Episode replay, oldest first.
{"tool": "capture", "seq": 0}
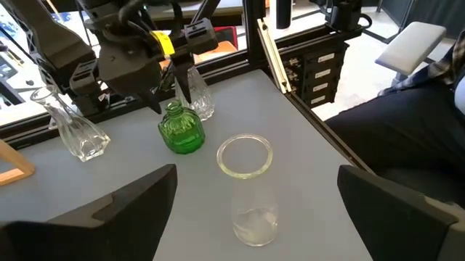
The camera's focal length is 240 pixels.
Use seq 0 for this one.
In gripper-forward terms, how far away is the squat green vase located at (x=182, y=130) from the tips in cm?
24.5 centimeters

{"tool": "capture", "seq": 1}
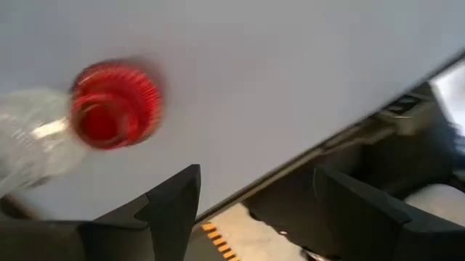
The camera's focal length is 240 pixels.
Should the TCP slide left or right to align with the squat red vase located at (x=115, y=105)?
Left

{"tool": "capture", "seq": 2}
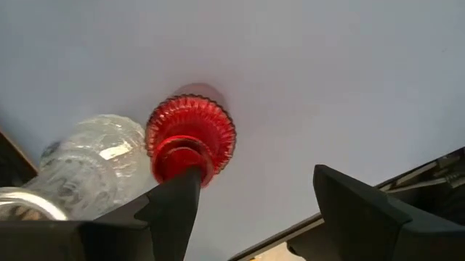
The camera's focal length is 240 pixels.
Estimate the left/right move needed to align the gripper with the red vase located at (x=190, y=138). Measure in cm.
Left by 3.2 centimeters

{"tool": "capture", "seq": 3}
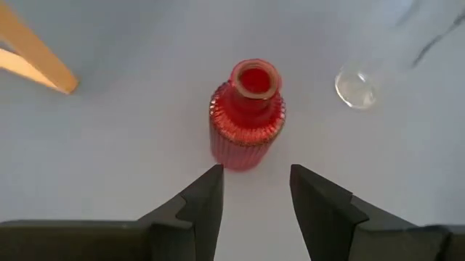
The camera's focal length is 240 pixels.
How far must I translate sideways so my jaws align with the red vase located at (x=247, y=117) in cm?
Left by 0.2 centimeters

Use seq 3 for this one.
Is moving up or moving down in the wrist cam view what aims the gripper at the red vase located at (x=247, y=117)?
Up

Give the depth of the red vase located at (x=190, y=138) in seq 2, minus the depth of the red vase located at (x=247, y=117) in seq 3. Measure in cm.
-3.3 centimeters

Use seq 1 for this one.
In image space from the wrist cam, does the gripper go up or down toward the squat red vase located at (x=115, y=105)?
Up

